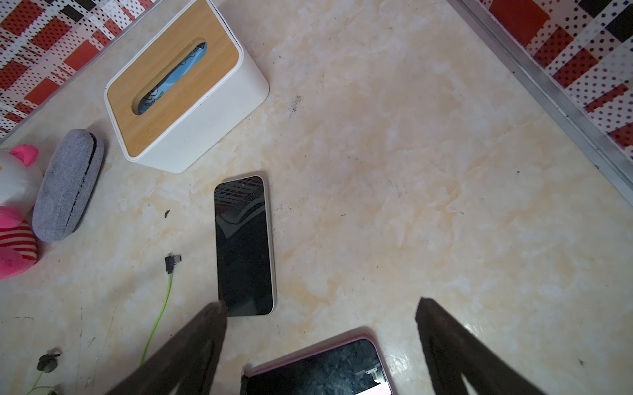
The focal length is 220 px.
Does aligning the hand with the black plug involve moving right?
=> No.
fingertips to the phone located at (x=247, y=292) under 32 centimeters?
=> Yes.
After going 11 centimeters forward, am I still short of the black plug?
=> Yes.
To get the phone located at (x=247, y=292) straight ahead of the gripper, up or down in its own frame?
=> Down.
